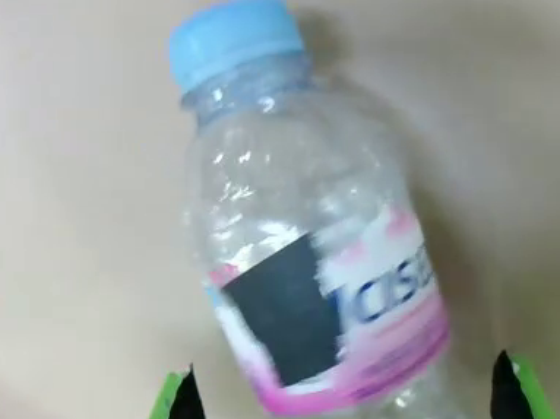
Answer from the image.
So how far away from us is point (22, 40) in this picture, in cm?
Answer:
17 centimetres.
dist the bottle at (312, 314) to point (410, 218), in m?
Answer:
0.03 metres.
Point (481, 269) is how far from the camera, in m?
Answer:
0.14 metres.
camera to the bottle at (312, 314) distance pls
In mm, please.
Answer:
100 millimetres.
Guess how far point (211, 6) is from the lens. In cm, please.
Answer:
15 centimetres.
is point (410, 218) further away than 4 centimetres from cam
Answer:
Yep.
